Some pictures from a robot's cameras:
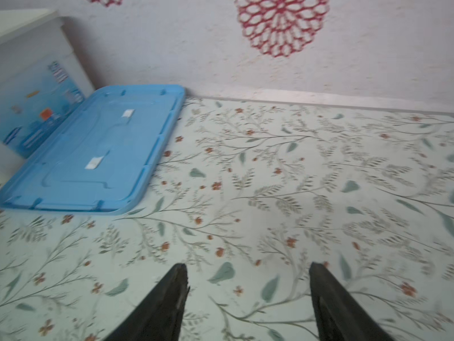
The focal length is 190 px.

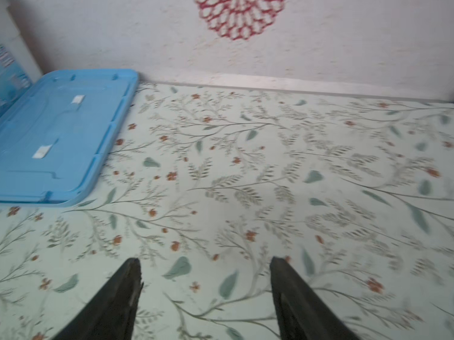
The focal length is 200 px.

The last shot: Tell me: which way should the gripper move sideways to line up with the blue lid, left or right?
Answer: Left.
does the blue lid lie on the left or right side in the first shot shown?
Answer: Left.
